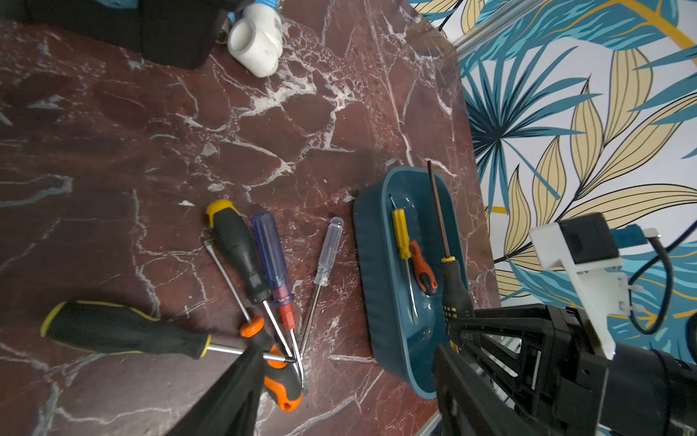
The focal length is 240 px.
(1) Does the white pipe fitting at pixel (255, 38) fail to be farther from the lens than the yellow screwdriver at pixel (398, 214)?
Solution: yes
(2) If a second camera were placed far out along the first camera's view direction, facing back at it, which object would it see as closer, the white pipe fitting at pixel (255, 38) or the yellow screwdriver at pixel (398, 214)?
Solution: the yellow screwdriver
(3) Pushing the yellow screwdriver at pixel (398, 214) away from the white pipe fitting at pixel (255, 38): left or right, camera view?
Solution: right
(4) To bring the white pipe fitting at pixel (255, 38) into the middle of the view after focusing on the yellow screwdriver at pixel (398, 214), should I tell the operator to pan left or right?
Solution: left
